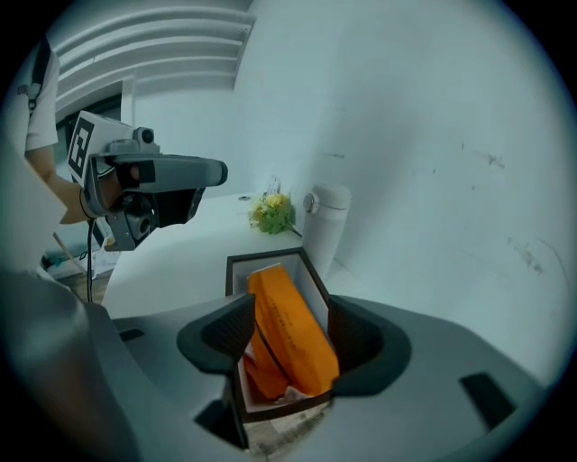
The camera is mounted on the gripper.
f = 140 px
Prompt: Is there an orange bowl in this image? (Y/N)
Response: N.

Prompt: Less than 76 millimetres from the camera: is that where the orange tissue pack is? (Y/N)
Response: N.

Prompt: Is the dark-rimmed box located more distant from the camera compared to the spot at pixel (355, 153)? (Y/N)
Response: N.

